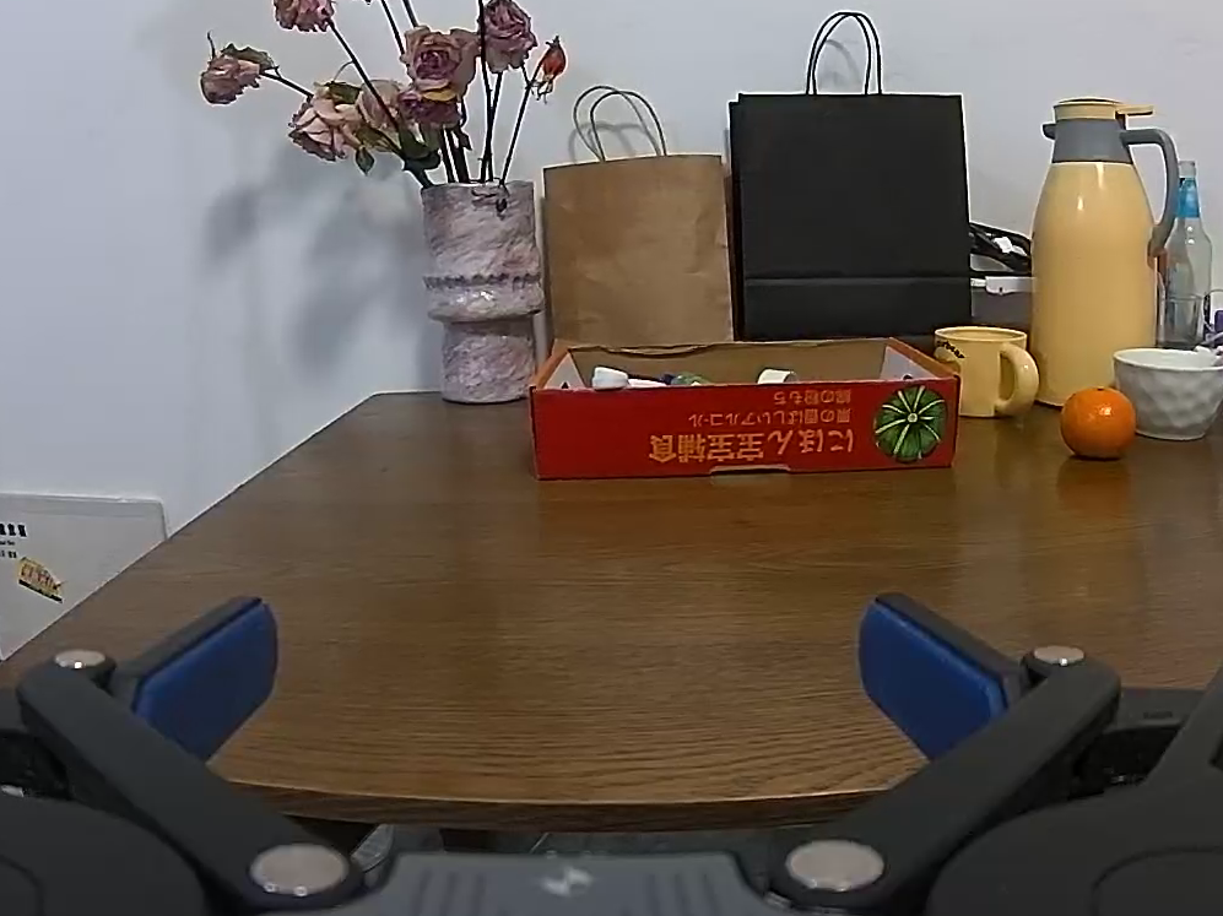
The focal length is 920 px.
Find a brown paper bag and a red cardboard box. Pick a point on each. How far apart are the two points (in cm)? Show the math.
Brown paper bag: pixel (634, 232), depth ≈ 101.7 cm
Red cardboard box: pixel (859, 404), depth ≈ 66.8 cm
Offset across the image ≈ 23.4 cm
Depth offset = 101.7 - 66.8 = 34.9 cm
Straight-line distance = sqrt(offset across the image^2 + depth offset^2) = sqrt(23.4^2 + 34.9^2) = 42.0 cm
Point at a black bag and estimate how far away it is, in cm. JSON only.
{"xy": [853, 232], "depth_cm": 94.5}
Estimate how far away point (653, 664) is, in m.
0.41
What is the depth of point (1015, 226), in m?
1.03
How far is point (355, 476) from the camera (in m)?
0.73
